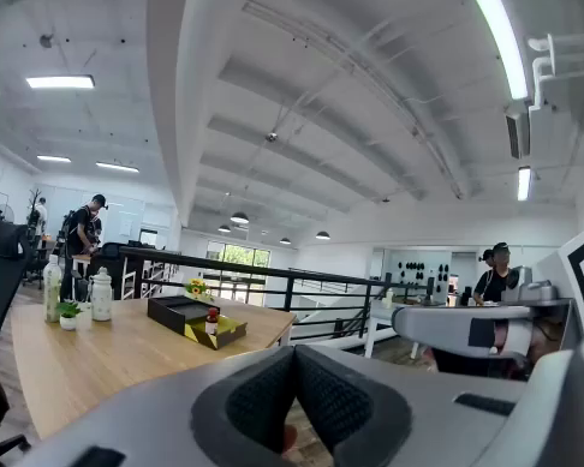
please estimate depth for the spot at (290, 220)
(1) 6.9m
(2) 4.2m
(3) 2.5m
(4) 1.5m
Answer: (1)
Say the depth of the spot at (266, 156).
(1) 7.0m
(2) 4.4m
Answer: (2)
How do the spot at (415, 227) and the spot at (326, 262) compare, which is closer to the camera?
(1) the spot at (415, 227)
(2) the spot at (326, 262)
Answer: (1)
